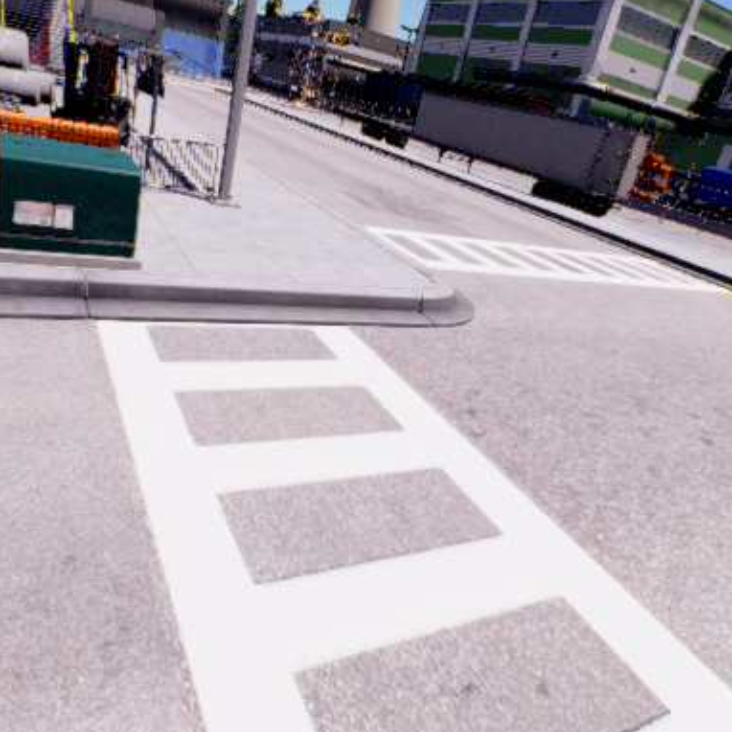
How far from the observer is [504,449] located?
564 centimetres

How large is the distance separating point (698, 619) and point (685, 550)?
0.78 metres

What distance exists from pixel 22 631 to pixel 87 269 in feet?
15.0

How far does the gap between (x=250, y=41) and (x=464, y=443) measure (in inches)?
321

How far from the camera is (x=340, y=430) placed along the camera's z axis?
529 cm

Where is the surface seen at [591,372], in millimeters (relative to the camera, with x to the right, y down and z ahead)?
(2943, 62, 8051)

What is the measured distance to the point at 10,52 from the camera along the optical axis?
58.9 ft

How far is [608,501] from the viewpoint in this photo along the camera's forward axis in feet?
17.1

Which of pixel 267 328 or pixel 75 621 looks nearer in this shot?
pixel 75 621

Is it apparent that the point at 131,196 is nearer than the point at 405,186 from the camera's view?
Yes

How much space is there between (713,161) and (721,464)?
4705 centimetres

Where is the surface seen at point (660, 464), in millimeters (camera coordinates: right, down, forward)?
(2870, 943, 6065)

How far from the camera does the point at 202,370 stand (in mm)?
5694

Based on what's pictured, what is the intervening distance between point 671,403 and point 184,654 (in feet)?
21.8

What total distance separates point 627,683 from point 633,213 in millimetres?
31122

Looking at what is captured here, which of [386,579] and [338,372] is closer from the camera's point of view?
[386,579]

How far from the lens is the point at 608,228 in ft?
70.2

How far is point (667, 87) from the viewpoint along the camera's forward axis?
48.1 meters

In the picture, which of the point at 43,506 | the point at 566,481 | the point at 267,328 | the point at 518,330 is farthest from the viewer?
the point at 518,330

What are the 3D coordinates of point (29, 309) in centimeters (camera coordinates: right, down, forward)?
(-325, -56, 588)

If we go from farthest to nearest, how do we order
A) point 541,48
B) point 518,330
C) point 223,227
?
point 541,48
point 223,227
point 518,330

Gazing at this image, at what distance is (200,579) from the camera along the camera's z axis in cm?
348

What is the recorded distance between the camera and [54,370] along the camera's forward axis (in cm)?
511
